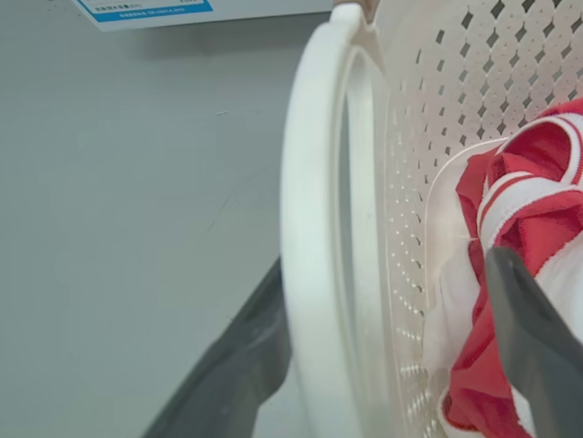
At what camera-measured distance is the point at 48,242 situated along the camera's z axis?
0.298m

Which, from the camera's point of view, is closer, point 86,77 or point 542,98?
point 542,98

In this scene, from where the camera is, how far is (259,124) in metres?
0.293

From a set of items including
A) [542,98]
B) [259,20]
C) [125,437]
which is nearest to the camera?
[542,98]

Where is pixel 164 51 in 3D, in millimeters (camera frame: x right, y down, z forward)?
(-81, -110, 325)

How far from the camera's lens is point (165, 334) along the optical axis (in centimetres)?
26.4

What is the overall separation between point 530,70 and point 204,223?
0.195 metres

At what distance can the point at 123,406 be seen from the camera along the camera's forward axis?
256 millimetres

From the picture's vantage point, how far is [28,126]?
0.329 meters

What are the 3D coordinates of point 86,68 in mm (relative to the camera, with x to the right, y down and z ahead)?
(-133, -99, 334)

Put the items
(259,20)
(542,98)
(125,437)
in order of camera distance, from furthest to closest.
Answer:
(259,20) > (125,437) > (542,98)

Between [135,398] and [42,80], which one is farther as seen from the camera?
[42,80]

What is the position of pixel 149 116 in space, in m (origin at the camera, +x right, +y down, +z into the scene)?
(-0.087, -0.064, 0.312)

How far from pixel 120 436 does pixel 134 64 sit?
0.752 ft

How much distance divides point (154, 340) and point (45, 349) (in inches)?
2.47

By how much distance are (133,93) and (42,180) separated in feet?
0.252

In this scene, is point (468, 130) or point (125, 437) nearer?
point (468, 130)

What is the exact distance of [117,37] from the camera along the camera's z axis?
0.336 meters

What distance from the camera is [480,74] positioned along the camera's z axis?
0.186 m

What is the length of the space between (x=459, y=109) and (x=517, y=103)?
0.031m

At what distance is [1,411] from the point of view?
0.887ft

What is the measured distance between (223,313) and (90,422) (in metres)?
0.089

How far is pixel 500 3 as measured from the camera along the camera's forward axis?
0.553ft
